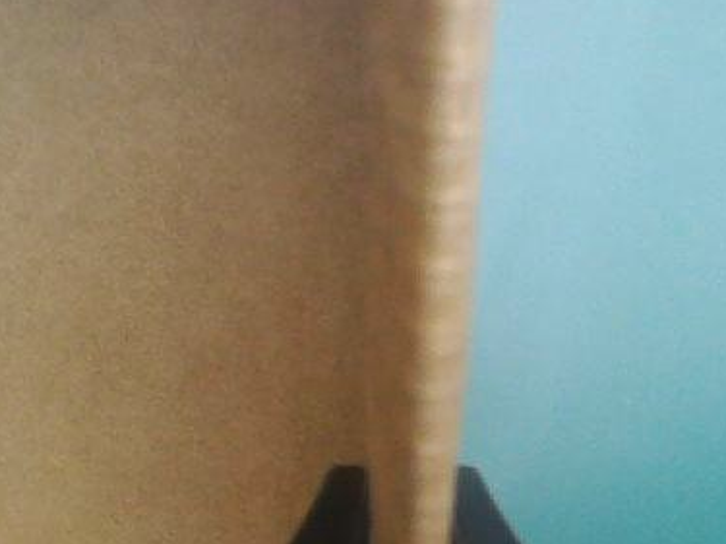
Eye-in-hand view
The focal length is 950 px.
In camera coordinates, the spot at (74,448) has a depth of 19.5 centimetres.
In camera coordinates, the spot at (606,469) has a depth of 30.4 centimetres.
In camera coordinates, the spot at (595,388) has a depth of 30.4 centimetres.
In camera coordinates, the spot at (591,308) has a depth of 30.4 centimetres.
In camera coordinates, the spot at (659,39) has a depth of 30.6 centimetres.
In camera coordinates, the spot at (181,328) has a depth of 18.3 centimetres.
